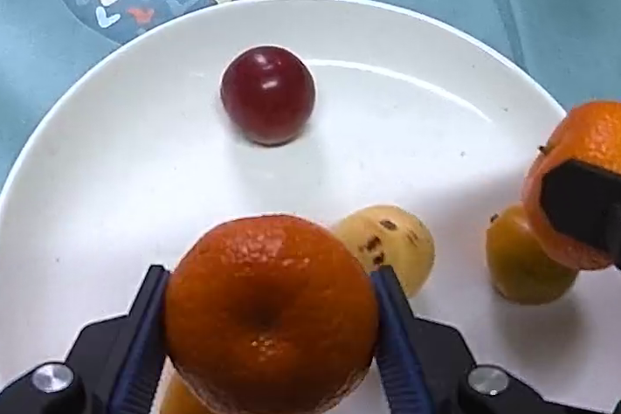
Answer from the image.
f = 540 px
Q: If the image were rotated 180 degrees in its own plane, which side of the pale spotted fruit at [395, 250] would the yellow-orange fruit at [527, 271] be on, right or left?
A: left
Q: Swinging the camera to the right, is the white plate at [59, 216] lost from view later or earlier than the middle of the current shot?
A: earlier
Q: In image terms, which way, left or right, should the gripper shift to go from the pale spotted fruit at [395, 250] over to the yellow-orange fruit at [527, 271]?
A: right
